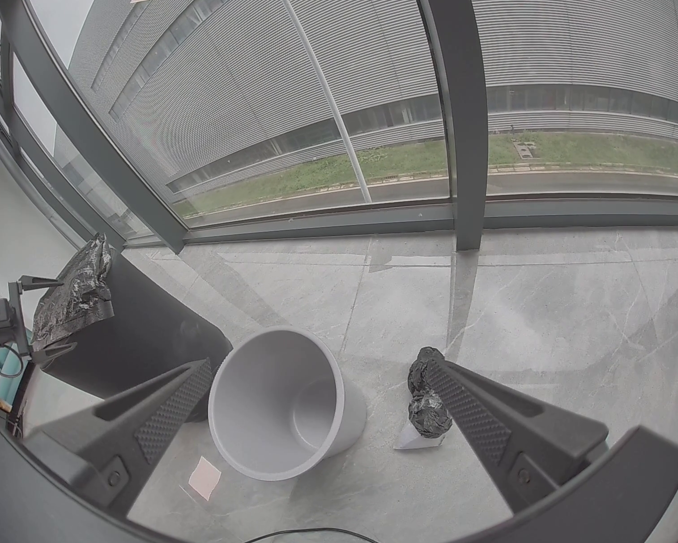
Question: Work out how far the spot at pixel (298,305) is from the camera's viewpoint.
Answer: approximately 687 mm

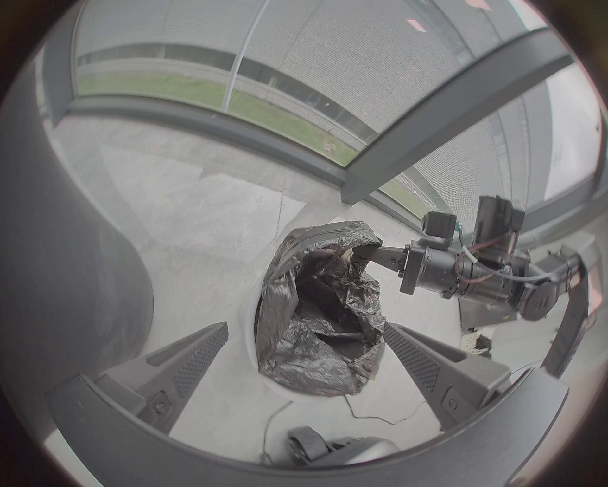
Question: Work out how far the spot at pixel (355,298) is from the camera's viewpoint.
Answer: approximately 257 mm

